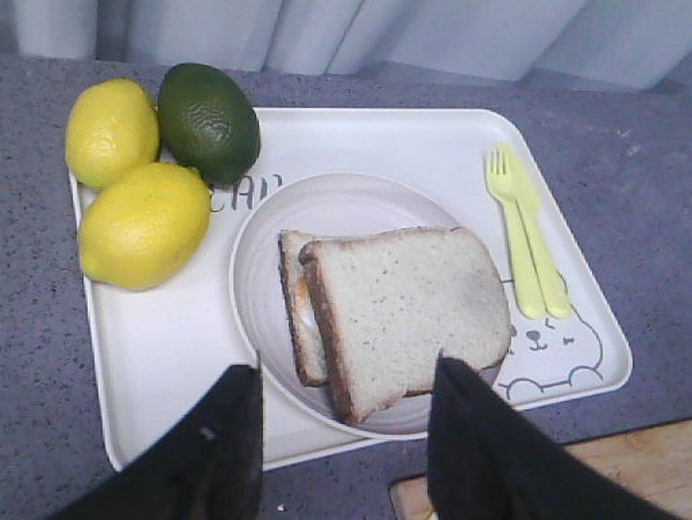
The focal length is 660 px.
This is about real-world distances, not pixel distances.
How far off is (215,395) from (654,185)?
25.50 inches

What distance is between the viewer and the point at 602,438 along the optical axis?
0.472 m

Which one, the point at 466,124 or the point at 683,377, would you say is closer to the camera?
the point at 683,377

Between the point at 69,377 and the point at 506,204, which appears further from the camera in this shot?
the point at 506,204

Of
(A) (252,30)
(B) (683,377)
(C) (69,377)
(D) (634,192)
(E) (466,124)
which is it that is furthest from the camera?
(D) (634,192)

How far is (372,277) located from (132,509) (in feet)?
1.115

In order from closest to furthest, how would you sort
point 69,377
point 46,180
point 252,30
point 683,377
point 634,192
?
1. point 69,377
2. point 46,180
3. point 252,30
4. point 683,377
5. point 634,192

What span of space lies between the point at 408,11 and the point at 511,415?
1.735 ft

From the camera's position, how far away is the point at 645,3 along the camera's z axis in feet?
2.003

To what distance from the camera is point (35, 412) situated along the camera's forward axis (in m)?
0.359

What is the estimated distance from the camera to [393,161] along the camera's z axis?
1.798ft

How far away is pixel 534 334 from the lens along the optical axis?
50.4 centimetres

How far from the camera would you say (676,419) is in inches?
20.28

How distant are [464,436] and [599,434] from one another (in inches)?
17.07

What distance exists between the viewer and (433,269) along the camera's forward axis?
43.2 cm

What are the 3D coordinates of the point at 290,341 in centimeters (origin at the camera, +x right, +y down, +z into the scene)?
(-3.6, 5.3, 43.1)

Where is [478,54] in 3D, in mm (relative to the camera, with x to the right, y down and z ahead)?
(125, -194, 626)

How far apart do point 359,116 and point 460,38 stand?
140 mm

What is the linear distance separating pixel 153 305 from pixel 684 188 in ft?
1.756

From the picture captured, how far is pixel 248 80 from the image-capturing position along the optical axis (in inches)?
20.96

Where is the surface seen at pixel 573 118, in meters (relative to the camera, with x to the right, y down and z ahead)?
(0.230, -0.143, 0.668)

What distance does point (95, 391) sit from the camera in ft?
1.228

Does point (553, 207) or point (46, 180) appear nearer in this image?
point (46, 180)
